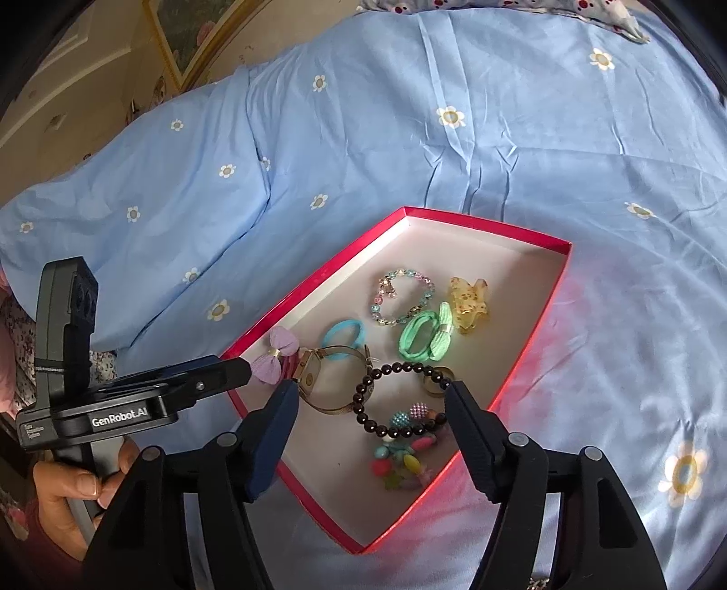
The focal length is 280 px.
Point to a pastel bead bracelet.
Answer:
[402,297]

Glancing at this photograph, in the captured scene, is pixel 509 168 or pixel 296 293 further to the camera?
pixel 509 168

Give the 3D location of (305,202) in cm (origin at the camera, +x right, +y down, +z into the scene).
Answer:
(-14.7, -24.7, 59.3)

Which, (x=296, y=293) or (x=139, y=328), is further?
(x=139, y=328)

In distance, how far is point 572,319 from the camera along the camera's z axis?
17.8cm

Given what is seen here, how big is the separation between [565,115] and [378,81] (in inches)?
13.27

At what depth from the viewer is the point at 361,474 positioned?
15.3 centimetres

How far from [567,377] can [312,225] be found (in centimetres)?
46.9

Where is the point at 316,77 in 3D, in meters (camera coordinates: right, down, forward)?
(-0.122, -0.530, 0.461)

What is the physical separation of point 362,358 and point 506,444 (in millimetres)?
152

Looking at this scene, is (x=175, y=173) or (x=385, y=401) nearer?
(x=385, y=401)

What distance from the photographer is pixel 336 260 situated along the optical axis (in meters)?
0.293

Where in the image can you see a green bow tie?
[425, 338]

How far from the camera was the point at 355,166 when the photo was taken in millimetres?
509

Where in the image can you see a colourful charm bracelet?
(404,459)

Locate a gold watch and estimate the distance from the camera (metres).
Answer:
[317, 379], 0.216 metres

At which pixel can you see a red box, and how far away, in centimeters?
[507, 302], 21.2 centimeters

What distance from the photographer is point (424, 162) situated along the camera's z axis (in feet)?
1.387

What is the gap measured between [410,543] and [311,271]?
33.7cm

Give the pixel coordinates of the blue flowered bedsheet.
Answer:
(454, 113)

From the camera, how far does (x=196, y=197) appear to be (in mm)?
609

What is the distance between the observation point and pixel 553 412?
0.136m

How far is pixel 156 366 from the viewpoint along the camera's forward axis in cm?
37.2
